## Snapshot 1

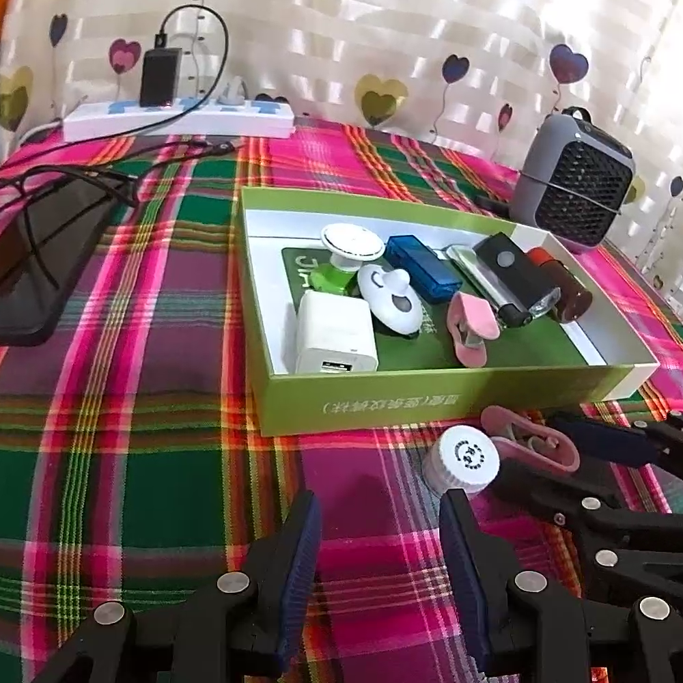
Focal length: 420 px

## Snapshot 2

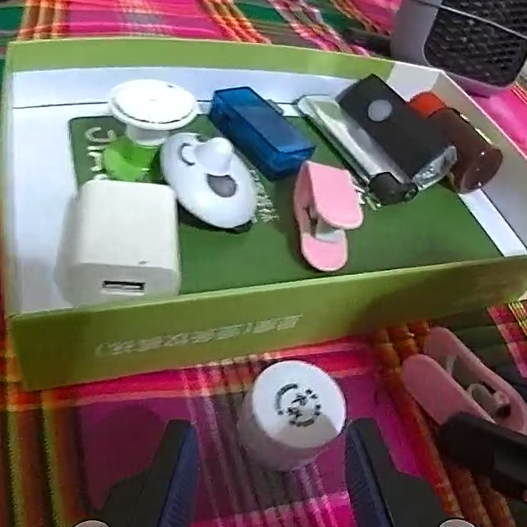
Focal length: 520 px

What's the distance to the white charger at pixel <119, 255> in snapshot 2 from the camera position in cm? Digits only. 14.4
